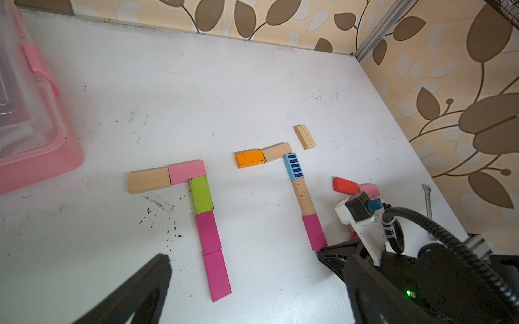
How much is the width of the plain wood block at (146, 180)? 3.3 centimeters
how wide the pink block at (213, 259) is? 2.8 centimeters
